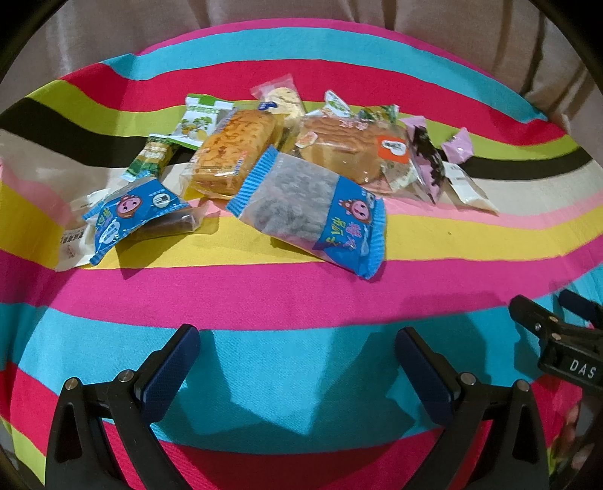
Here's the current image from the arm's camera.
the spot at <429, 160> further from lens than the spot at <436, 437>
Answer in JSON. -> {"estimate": true}
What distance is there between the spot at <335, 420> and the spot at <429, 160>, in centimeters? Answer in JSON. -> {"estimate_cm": 20.6}
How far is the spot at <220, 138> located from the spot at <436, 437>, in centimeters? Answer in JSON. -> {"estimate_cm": 24.5}
